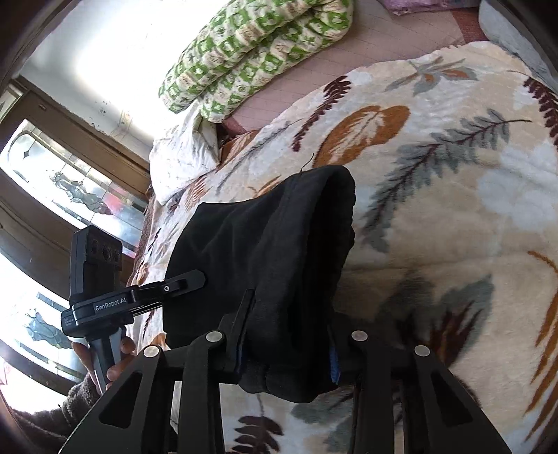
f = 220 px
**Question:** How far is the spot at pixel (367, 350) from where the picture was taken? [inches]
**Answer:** About 2.7in

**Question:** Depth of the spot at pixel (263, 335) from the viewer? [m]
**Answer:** About 0.089m

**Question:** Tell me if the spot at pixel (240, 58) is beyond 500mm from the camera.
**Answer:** Nope

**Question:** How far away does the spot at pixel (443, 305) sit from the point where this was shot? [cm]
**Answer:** About 10.9cm

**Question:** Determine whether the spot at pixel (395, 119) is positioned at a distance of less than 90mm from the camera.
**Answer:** Nope

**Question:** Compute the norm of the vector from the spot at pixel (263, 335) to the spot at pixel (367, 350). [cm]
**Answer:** About 4.5cm

